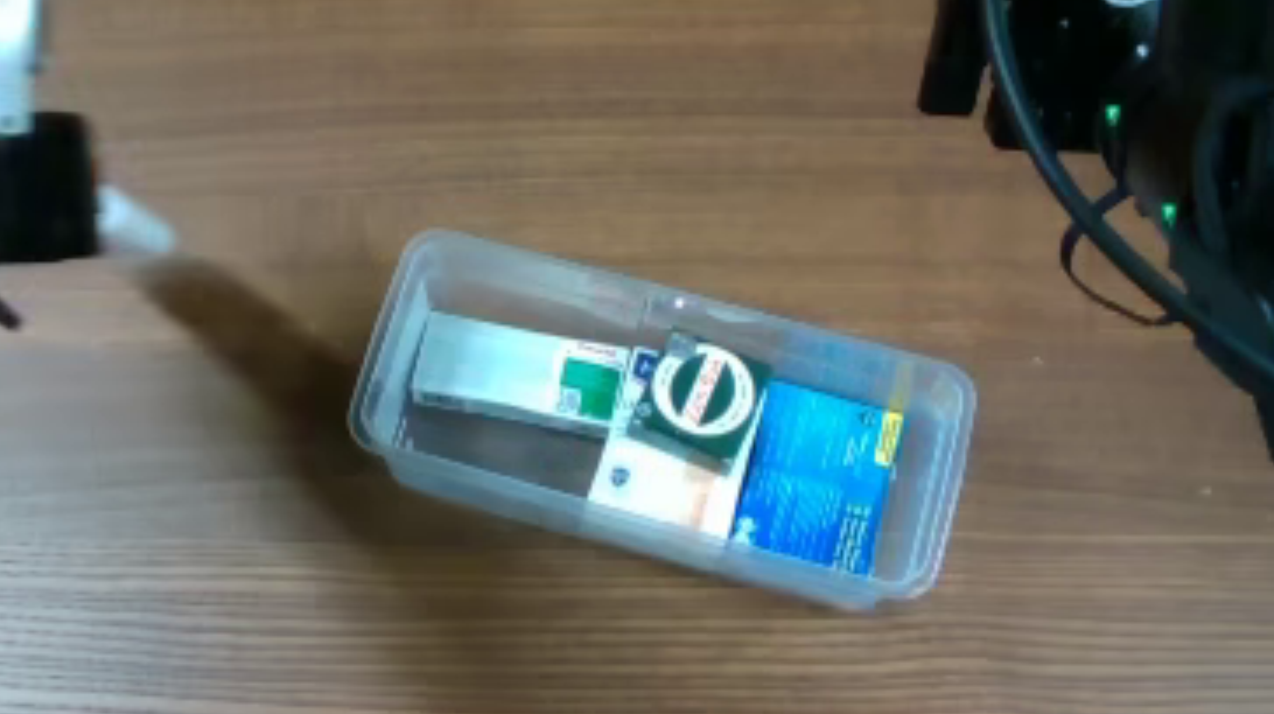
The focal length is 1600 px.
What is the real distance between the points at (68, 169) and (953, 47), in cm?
38.7
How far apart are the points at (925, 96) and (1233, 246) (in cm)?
17.9
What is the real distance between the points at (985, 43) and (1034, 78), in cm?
2.4
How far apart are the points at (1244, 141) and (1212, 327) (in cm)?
5.7
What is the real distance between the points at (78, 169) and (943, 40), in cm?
37.9
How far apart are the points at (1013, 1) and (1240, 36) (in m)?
0.122
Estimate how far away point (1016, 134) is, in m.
0.560
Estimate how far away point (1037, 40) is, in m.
0.540
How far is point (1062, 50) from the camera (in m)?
0.542
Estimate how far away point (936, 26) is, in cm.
56.1
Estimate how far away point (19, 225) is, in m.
0.705
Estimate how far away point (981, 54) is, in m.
0.564
